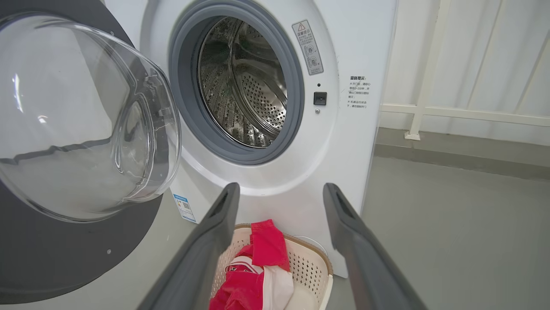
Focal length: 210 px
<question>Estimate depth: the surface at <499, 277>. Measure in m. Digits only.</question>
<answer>0.534</answer>
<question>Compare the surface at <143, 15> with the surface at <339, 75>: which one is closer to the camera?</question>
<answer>surface at <339, 75></answer>
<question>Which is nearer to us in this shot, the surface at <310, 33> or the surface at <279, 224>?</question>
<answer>surface at <310, 33></answer>
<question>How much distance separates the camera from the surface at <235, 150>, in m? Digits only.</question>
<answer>0.565</answer>
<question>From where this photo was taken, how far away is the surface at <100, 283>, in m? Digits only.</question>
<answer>0.616</answer>
